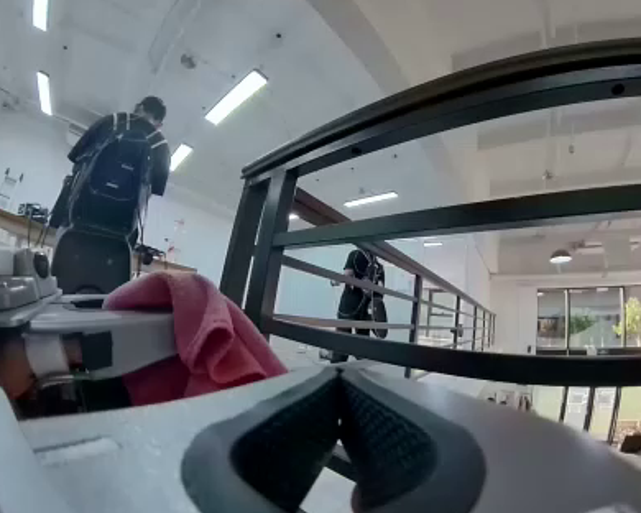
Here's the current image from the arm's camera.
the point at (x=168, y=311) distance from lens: 5.8 inches
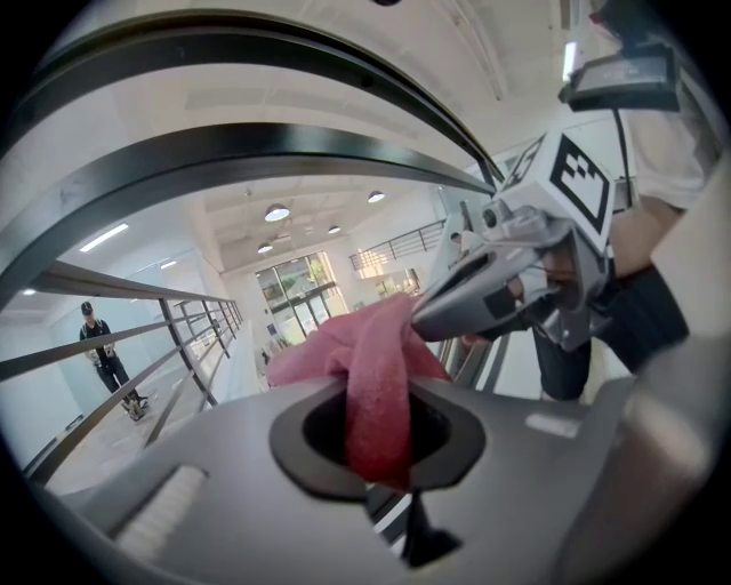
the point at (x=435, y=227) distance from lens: 204.1 inches
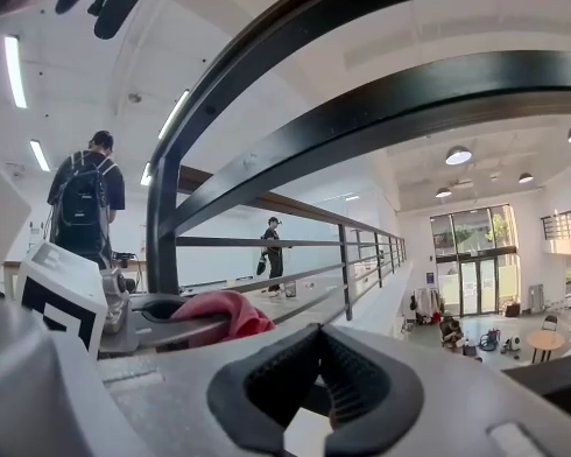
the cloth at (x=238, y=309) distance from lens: 6.8 inches
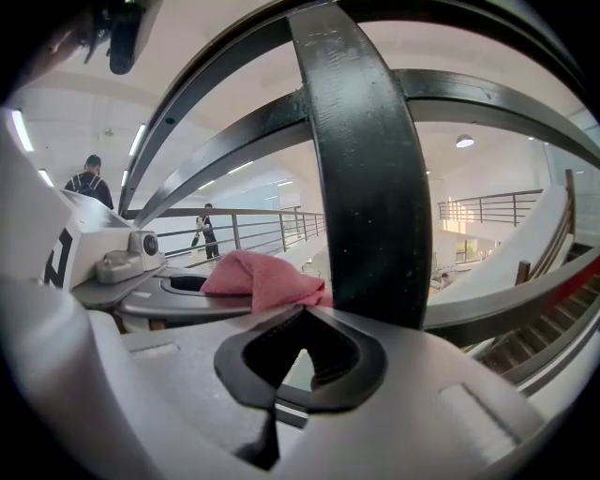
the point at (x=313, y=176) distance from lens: 208.8 inches
